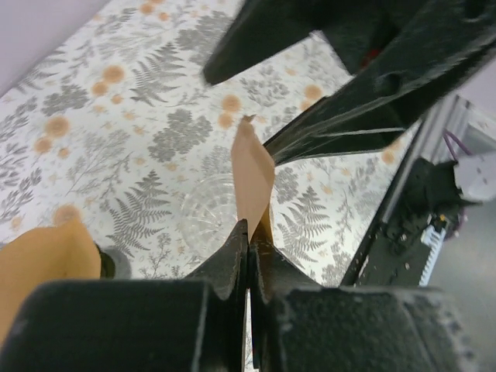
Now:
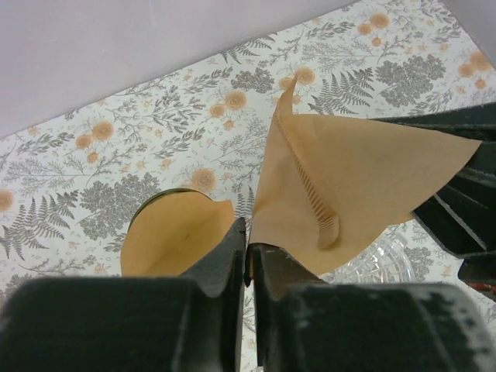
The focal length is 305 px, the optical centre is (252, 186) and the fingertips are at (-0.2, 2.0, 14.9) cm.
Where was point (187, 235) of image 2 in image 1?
[64, 272]
